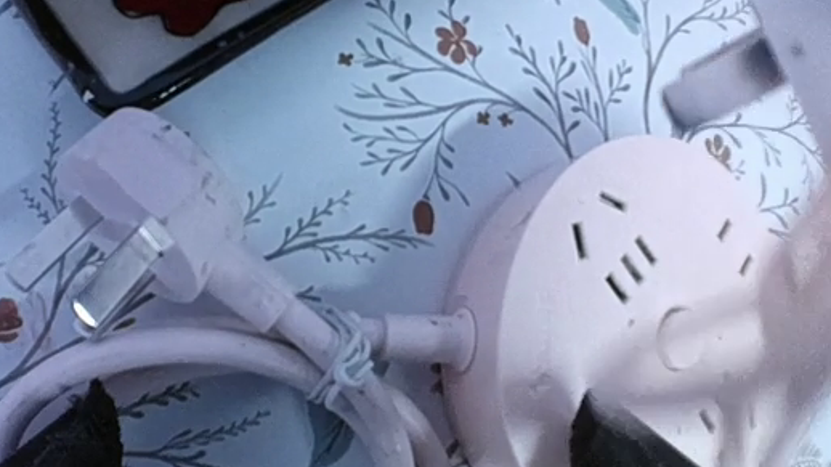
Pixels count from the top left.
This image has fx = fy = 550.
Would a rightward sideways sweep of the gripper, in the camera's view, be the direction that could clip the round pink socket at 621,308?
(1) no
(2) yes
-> 2
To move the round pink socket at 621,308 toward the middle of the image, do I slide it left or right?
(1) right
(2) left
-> 2
